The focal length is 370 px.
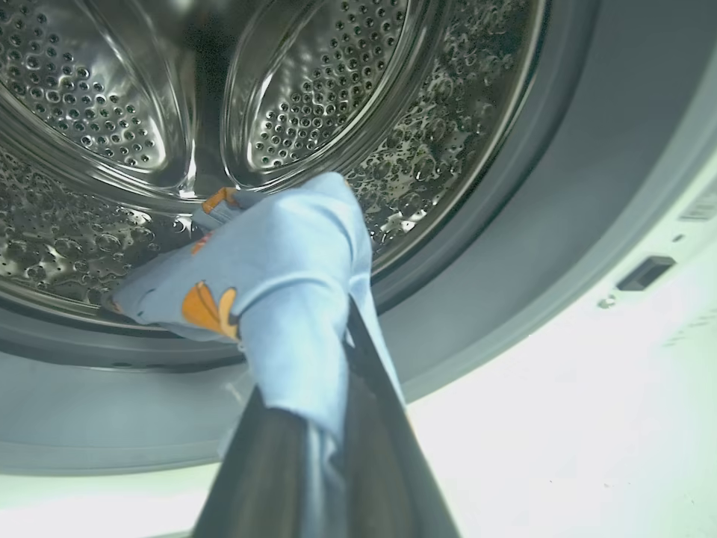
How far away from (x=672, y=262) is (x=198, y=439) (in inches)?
11.14

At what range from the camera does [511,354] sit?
0.680 ft

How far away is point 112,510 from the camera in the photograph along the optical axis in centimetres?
22.4

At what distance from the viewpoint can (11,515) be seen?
0.626 feet

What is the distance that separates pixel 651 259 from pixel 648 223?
31 mm

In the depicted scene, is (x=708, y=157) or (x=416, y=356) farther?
(x=416, y=356)

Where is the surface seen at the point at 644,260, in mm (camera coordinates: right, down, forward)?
(126, -4, 165)

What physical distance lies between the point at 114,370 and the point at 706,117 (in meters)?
0.33

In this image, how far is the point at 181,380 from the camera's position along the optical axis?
261 millimetres

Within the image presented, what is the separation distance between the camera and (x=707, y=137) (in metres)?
0.12

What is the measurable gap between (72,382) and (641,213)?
32.0 centimetres

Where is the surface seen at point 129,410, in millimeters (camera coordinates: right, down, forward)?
(-150, 94, 233)

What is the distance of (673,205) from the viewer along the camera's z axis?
14.0 centimetres

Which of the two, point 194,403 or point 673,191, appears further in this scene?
point 194,403

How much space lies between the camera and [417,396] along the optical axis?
229 mm

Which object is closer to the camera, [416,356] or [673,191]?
[673,191]

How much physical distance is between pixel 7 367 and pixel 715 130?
35.0cm

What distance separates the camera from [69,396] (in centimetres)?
21.9

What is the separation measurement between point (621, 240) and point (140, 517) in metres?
0.33

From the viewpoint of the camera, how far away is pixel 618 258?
15.9cm

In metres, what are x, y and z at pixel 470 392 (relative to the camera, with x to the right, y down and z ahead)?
(0.072, 0.080, 0.241)
